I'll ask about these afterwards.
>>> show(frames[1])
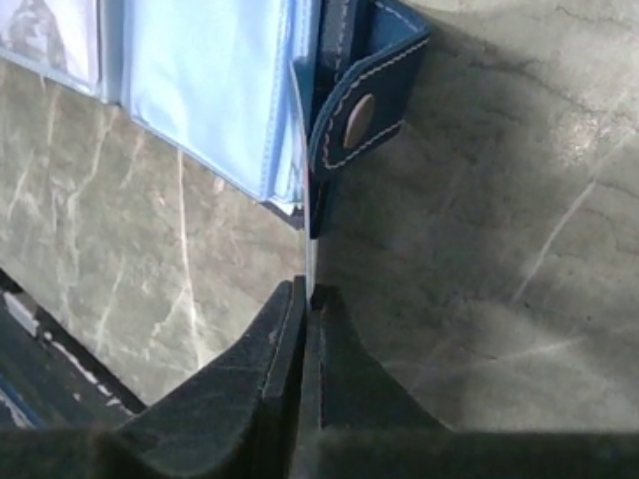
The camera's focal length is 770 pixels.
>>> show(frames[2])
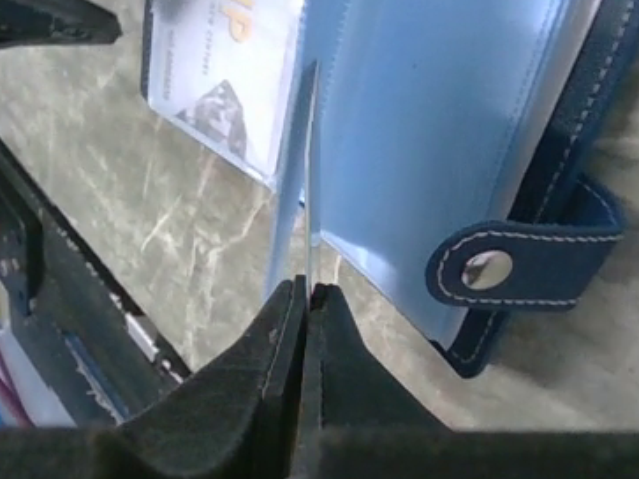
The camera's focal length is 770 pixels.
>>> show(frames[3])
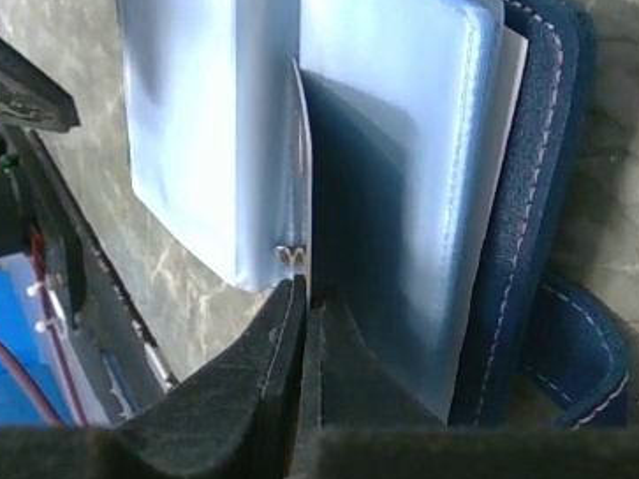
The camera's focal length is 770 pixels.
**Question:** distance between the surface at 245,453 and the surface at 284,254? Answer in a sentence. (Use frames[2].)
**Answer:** Going straight from the surface at 245,453 to the surface at 284,254 covers 17.9 centimeters.

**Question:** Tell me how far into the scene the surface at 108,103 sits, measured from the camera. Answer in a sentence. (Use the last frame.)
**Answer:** From where the picture was taken, the surface at 108,103 is about 32.5 centimeters away.

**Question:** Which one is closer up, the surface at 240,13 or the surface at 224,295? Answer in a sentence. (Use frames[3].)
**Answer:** Between the surface at 240,13 and the surface at 224,295, the one closer to the camera is the surface at 240,13.

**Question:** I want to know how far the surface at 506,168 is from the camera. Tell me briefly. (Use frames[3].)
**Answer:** The surface at 506,168 sits 11.2 centimeters from the camera.

